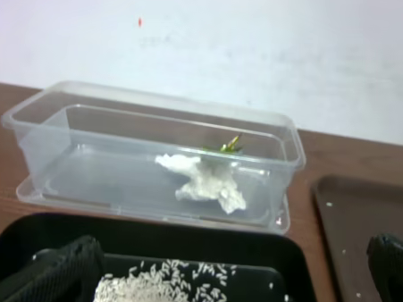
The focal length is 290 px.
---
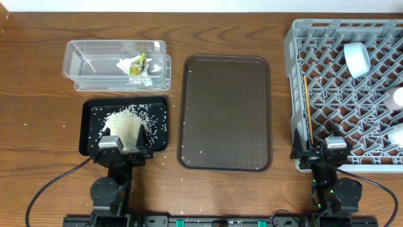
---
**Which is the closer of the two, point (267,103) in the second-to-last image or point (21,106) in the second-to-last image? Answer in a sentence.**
That would be point (21,106) in the second-to-last image.

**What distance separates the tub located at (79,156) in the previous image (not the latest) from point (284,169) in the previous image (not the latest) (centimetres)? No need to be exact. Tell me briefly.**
22 cm

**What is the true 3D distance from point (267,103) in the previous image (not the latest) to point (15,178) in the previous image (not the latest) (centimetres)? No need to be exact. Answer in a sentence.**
I'd say 44 cm.

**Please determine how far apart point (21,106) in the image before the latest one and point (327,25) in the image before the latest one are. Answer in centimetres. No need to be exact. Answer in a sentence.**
It's about 49 cm.

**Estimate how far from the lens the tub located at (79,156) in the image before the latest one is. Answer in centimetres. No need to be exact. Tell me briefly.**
Depth: 32 cm.

